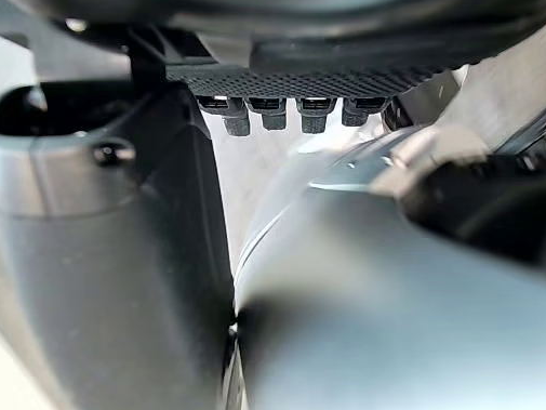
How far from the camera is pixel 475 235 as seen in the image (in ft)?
0.358

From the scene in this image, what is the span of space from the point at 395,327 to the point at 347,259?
0.065ft

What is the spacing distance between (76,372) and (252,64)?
0.206 feet

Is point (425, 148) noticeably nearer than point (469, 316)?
No

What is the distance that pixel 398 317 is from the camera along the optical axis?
66 millimetres

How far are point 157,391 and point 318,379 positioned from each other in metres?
0.031

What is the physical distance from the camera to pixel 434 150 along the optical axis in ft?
0.530

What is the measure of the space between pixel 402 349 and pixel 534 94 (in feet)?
2.322

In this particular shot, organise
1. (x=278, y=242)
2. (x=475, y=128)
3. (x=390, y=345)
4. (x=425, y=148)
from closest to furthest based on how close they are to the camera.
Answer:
(x=390, y=345) < (x=278, y=242) < (x=425, y=148) < (x=475, y=128)

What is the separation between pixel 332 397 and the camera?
6.3 centimetres

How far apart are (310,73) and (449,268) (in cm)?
5.2

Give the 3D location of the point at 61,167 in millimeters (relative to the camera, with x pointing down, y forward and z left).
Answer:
(-5, 42, 26)

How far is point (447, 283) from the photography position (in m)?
0.068

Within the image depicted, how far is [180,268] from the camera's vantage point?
0.185 feet

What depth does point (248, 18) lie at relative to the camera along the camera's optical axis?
0.047 m

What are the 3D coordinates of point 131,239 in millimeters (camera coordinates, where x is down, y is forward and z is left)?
(5, 49, 20)

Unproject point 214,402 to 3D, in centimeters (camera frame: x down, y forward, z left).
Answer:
(4.3, 7.3, 1.2)

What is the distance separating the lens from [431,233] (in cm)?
9.4

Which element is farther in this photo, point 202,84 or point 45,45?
point 202,84

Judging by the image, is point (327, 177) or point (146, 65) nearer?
point (146, 65)

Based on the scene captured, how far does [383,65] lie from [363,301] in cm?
4.9

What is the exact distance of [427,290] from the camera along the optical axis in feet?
0.223

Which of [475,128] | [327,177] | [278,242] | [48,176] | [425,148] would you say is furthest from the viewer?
[475,128]
